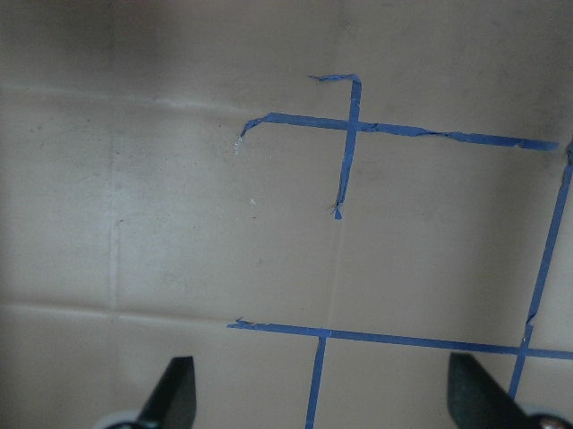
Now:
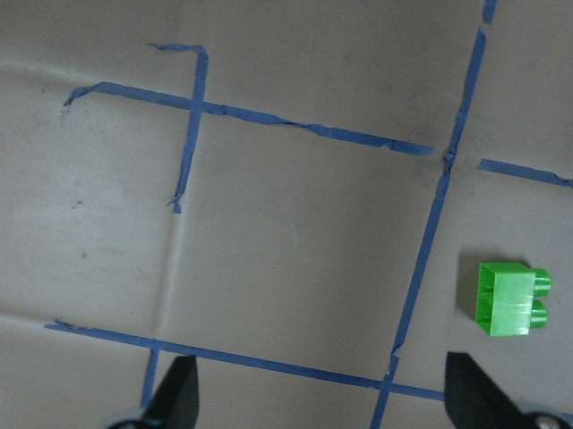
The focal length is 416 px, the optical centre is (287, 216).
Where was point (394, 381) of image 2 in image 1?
[529, 346]
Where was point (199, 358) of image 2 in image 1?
[360, 341]
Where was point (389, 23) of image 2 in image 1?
[518, 39]
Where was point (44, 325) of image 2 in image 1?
[227, 325]
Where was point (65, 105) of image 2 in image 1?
[240, 135]
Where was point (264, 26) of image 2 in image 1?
[409, 52]
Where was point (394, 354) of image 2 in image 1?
[529, 323]
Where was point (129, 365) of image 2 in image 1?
[298, 352]
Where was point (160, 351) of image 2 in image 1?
[327, 338]
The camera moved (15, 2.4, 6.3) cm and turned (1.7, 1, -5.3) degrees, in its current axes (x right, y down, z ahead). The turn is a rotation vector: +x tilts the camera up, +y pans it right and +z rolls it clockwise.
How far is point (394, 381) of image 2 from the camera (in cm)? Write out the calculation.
In image 1: (529, 346)
Lens distortion: small
Without the rotation = (529, 346) rotated by (-1.7, -1, 5.3) degrees = (508, 380)
Disparity in x = 508 - 394 = 114 px
Pixels from centre = 508 - 287 = 221 px
Depth = (focal length · move right - pixels from centre · move ahead) / disparity = (416 · 15 - 221 · 6.3) / 114 = (6240 - 1392.3) / 114 = 4847.7 / 114 = 42.5 cm
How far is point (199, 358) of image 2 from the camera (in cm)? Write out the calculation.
In image 1: (360, 341)
Lens distortion: small
Without the rotation = (360, 341) rotated by (-1.7, -1, 5.3) degrees = (341, 360)
Disparity in x = 341 - 199 = 142 px
Pixels from centre = 341 - 287 = 54 px
Depth = (focal length · move right - pixels from centre · move ahead) / disparity = (416 · 15 - 54 · 6.3) / 142 = (6240 - 340.2) / 142 = 5899.8 / 142 = 41.5 cm
